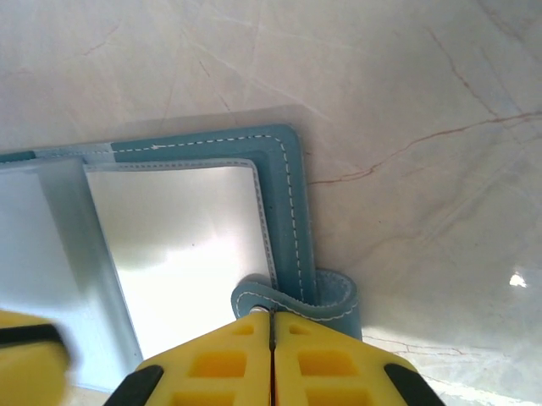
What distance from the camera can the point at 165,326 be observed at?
4.84 inches

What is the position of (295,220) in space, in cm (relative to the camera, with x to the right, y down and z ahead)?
(0.8, 0.4, 8.9)

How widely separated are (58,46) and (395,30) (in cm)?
9.8

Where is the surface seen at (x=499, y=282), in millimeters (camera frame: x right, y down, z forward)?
(55, 19, 78)

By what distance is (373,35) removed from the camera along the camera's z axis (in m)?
0.07

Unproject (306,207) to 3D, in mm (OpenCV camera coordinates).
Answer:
(10, 1, 87)

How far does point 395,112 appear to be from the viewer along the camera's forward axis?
0.07 meters

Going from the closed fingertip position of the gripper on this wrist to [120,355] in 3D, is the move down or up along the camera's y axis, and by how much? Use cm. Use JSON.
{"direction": "down", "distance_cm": 2.4}

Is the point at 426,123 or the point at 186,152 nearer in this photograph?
the point at 426,123

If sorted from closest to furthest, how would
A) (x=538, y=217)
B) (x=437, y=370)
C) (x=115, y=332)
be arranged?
(x=538, y=217) < (x=437, y=370) < (x=115, y=332)

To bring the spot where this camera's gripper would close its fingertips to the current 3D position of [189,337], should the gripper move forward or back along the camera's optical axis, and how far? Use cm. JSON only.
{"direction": "forward", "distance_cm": 2.8}

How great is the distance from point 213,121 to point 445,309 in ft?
0.26

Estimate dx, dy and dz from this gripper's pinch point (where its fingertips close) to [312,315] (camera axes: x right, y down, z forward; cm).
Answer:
(1.0, -0.6, -0.6)

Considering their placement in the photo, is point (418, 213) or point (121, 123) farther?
point (121, 123)

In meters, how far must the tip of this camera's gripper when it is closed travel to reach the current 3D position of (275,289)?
0.01

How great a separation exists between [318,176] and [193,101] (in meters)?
0.04

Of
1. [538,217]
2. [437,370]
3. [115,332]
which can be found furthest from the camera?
[115,332]

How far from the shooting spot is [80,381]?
0.464 feet

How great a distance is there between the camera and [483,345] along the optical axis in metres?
0.09

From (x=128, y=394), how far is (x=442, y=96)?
8.1 centimetres

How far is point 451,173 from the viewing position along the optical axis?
73mm

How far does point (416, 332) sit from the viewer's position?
9.1cm

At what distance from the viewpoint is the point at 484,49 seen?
63mm

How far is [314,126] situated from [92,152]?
7.5 cm

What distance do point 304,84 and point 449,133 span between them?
0.03 meters

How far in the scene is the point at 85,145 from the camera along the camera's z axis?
0.11 meters

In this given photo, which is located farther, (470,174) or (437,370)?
(437,370)
